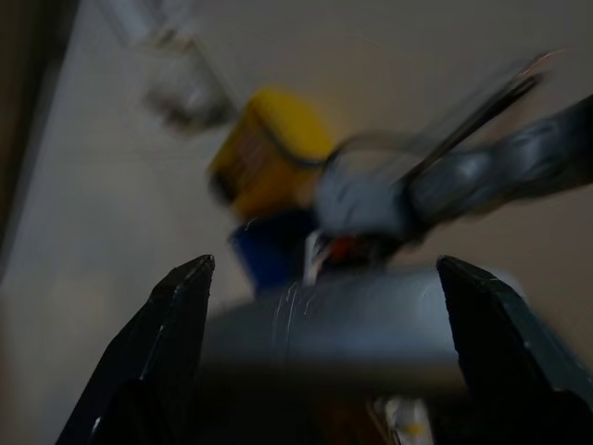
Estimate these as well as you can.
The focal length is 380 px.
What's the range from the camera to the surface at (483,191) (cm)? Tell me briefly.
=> Somewhere near 32.0 centimeters.
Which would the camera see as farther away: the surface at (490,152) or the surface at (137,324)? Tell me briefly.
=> The surface at (490,152) is farther.
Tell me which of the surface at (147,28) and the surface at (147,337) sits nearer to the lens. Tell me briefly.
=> the surface at (147,337)
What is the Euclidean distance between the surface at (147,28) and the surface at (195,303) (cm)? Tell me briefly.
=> Around 103.2 centimeters.
